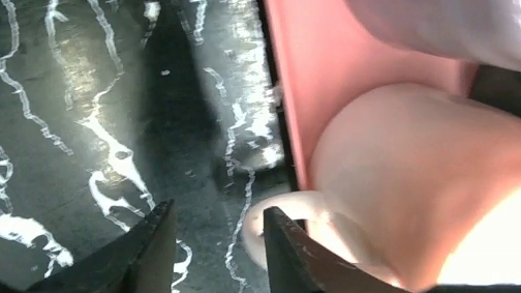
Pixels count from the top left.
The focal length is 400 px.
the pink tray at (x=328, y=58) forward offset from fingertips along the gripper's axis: 0.070 metres
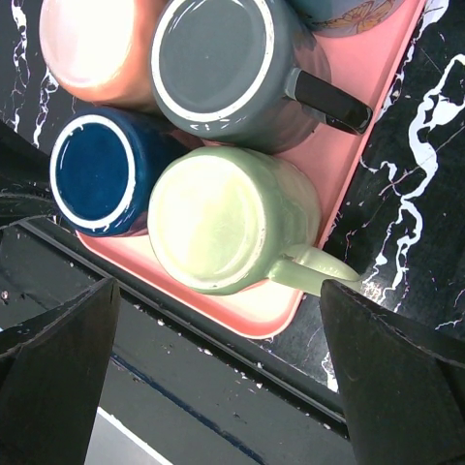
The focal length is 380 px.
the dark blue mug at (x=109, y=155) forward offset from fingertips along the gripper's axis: 0.105 metres
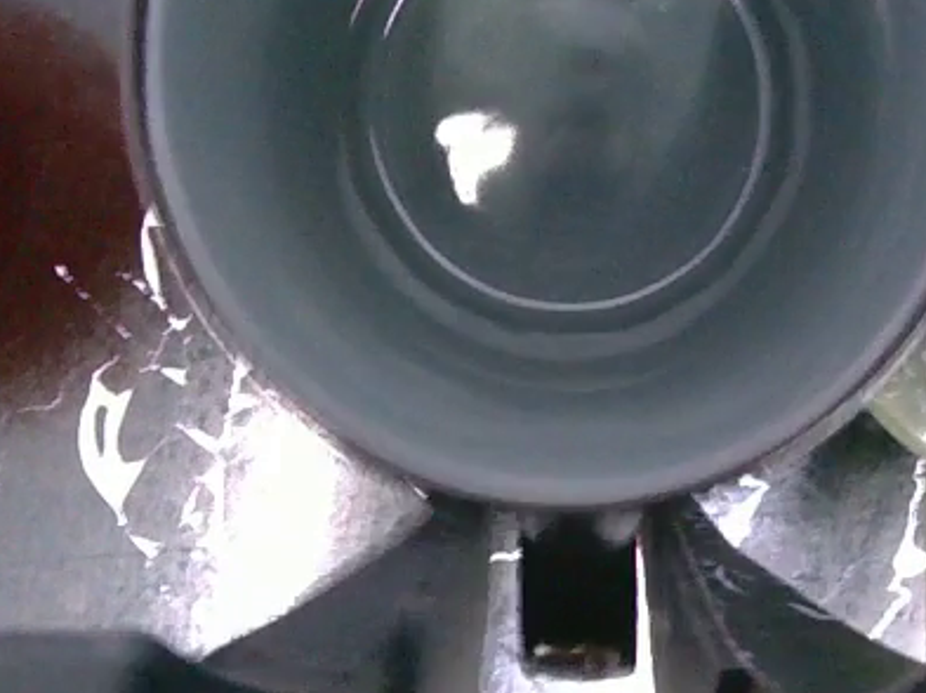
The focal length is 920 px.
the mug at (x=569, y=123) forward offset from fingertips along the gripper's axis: 0.022 metres
